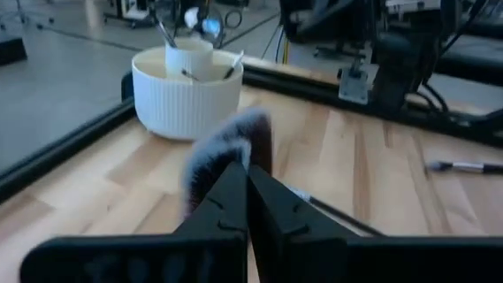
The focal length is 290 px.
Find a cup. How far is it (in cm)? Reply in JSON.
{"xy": [189, 57], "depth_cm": 35.6}
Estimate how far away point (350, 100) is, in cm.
50.5
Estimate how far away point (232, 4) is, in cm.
451.6
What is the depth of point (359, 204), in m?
0.313
